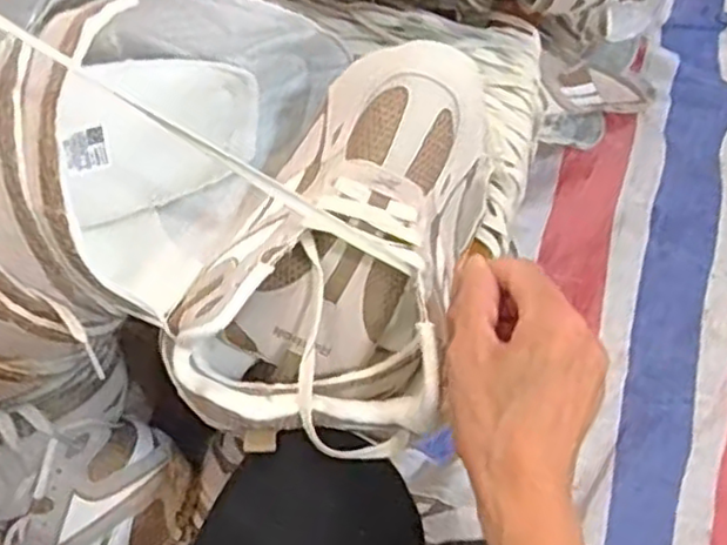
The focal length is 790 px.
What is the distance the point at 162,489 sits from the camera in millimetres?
497

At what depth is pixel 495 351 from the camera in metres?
0.359

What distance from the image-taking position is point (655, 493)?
808 millimetres

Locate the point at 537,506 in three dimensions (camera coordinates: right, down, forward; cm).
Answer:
(7.2, 9.7, 32.8)

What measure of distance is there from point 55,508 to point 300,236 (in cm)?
22.8

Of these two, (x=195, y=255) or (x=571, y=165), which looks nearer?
(x=195, y=255)

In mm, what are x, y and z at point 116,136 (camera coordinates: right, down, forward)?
(-136, -75, 435)

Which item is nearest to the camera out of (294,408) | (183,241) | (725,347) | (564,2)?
(294,408)

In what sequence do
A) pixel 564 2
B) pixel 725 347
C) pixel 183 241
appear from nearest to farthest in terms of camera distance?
pixel 183 241
pixel 564 2
pixel 725 347

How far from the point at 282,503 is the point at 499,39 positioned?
1.204ft

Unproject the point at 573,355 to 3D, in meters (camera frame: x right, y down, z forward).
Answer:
(0.092, 0.036, 0.349)

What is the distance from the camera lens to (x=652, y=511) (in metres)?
0.800

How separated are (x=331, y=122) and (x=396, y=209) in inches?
2.48

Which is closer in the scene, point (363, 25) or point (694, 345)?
point (363, 25)

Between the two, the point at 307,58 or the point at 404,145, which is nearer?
the point at 404,145

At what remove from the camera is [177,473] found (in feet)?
1.666

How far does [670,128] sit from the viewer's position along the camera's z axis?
0.941 metres

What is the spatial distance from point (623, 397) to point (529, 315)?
53.5 cm

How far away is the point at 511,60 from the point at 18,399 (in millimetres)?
394

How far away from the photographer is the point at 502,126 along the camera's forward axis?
21.16 inches

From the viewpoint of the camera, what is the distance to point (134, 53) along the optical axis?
0.431 meters

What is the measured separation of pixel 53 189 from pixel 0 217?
36 mm

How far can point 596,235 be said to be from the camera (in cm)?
89.8
